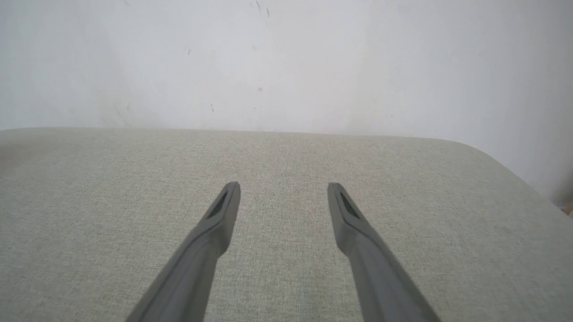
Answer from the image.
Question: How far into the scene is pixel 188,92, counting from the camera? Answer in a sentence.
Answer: Pixel 188,92 sits about 53.0 centimeters away.

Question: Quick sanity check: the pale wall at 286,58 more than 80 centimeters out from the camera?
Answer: no

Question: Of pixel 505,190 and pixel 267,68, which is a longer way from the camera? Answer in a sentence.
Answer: I'd go with pixel 267,68.

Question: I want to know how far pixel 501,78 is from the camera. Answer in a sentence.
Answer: It's roughly 45.0 centimeters from the lens.

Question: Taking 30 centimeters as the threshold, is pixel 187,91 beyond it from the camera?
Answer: yes

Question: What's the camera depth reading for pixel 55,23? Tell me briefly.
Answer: About 46.7 centimeters from the camera.

